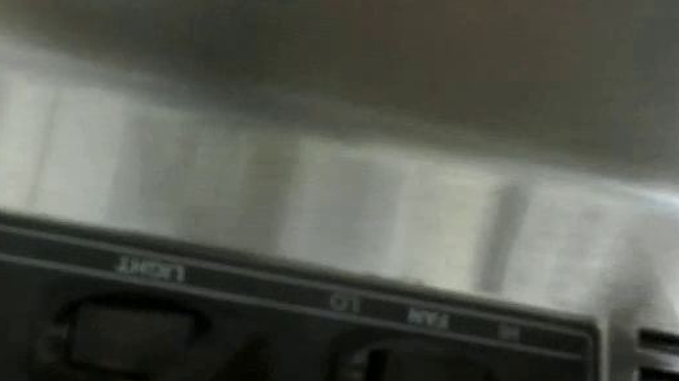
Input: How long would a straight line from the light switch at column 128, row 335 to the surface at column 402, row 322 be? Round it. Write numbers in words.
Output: Four centimetres
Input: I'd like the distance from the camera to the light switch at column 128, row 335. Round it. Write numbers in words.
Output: Fourteen centimetres
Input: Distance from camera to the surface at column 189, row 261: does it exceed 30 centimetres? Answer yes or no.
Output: No
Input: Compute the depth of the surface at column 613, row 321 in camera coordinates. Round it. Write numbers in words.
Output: Seventeen centimetres
